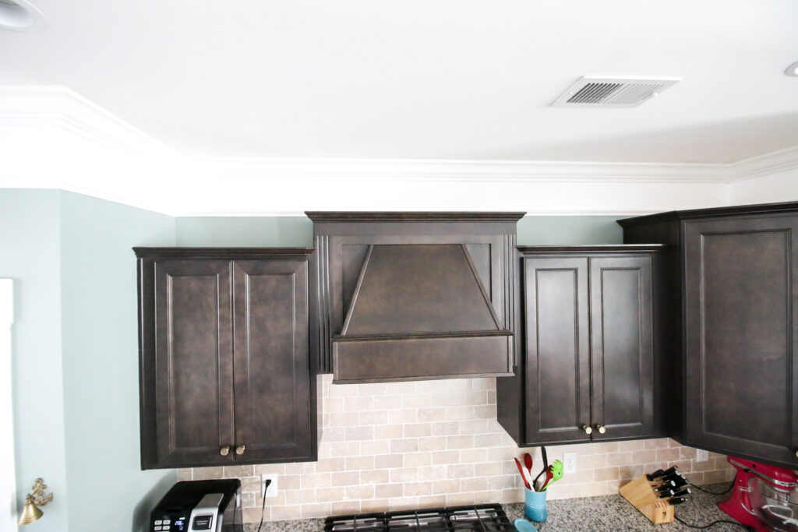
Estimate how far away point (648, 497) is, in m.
2.04
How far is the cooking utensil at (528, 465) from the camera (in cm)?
210.9
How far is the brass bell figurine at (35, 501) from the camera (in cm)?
116.9
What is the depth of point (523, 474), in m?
2.07
